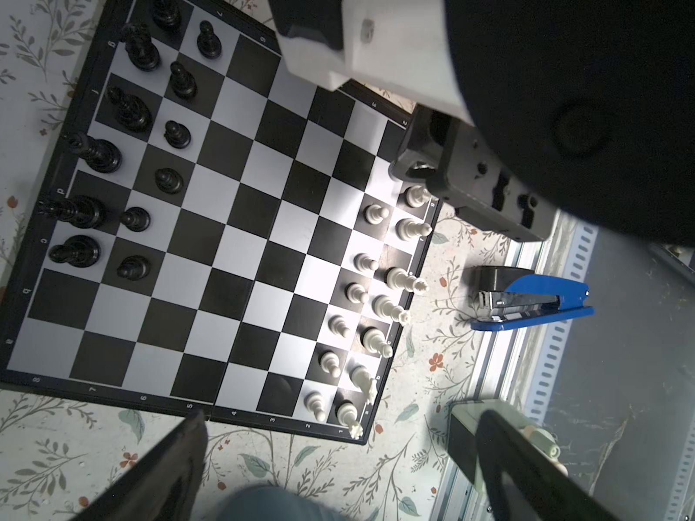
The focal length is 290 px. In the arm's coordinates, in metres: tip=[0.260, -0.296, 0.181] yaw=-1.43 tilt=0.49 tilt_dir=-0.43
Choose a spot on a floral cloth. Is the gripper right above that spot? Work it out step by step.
Floral cloth: at (24, 456)
Spot straight below the gripper: (286, 317)
Error right in the picture ≈ -0.183 m
Error up in the picture ≈ -0.083 m
Picture right, in the arm's axes = (cos(yaw), sin(yaw)) = (cos(-1.43), sin(-1.43)) = (0.140, -0.990)
Picture up, in the arm's axes = (-sin(yaw), cos(yaw)) = (0.990, 0.140)
Move = error right × picture right + error up × picture up = -0.183 × (0.140, -0.990) + (-0.083) × (0.990, 0.140) = (-0.108, 0.170) m
Target = tip + move = (0.260, -0.296) + (-0.108, 0.170) = (0.152, -0.126) m
Length of the move = √((-0.108)² + 0.170²) = 0.201 m
Lined up (within 0.02 m)? 0.201 ≥ 0.02, so no
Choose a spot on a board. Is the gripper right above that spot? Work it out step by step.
Board: at (209, 337)
Spot straight below the gripper: (286, 317)
Error right in the picture ≈ -0.058 m
Error up in the picture ≈ -0.010 m
Picture right, in the arm's axes = (cos(yaw), sin(yaw)) = (cos(-1.43), sin(-1.43)) = (0.140, -0.990)
Picture up, in the arm's axes = (-sin(yaw), cos(yaw)) = (0.990, 0.140)
Move = error right × picture right + error up × picture up = -0.058 × (0.140, -0.990) + (-0.010) × (0.990, 0.140) = (-0.018, 0.056) m
Target = tip + move = (0.260, -0.296) + (-0.018, 0.056) = (0.242, -0.240) m
Length of the move = √((-0.018)² + 0.056²) = 0.059 m
Lined up (within 0.02 m)? 0.059 ≥ 0.02, so no
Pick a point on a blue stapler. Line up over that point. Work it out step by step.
Blue stapler: at (524, 299)
Spot straight below the gripper: (286, 317)
Error right in the picture ≈ 0.249 m
Error up in the picture ≈ 0.000 m
Picture right, in the arm's axes = (cos(yaw), sin(yaw)) = (cos(-1.43), sin(-1.43)) = (0.140, -0.990)
Picture up, in the arm's axes = (-sin(yaw), cos(yaw)) = (0.990, 0.140)
Move = error right × picture right + error up × picture up = 0.249 × (0.140, -0.990) + 0.000 × (0.990, 0.140) = (0.035, -0.247) m
Target = tip + move = (0.260, -0.296) + (0.035, -0.247) = (0.295, -0.543) m
Length of the move = √(0.035² + (-0.247)²) = 0.249 m
Lined up already (within 0.02 m)? 0.249 ≥ 0.02, so no
